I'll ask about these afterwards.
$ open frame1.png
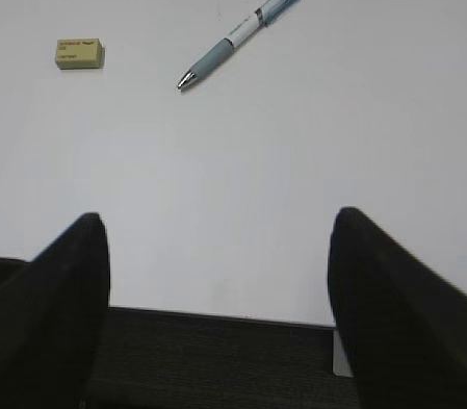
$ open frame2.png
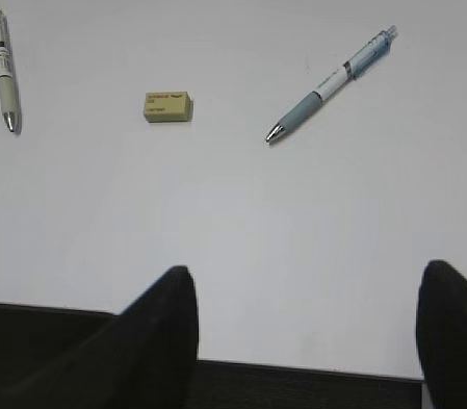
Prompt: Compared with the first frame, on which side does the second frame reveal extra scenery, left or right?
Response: left

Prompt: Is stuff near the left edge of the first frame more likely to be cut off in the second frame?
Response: no

